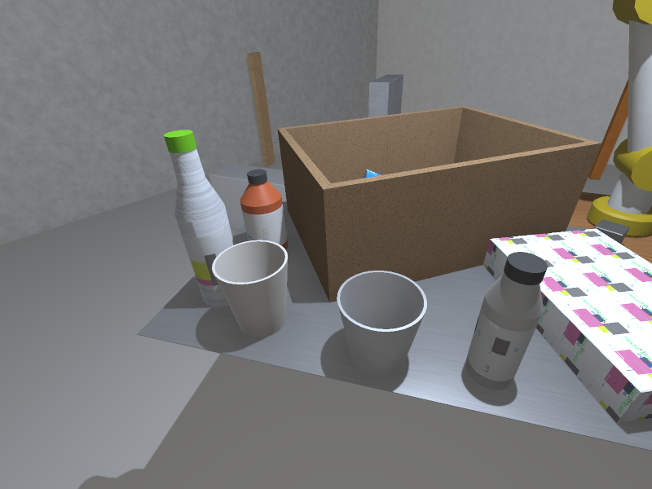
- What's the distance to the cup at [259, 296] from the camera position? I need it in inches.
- 14.2 inches
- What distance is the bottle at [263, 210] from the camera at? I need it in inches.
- 20.0 inches
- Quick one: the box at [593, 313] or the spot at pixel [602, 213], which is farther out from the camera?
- the spot at pixel [602, 213]
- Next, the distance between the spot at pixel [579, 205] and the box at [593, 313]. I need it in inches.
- 16.0 inches
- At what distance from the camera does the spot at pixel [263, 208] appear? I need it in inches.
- 19.9 inches
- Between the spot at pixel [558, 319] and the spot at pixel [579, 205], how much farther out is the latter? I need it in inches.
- 11.6 inches
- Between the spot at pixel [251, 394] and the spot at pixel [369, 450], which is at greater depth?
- the spot at pixel [251, 394]
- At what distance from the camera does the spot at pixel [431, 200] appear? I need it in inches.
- 16.4 inches
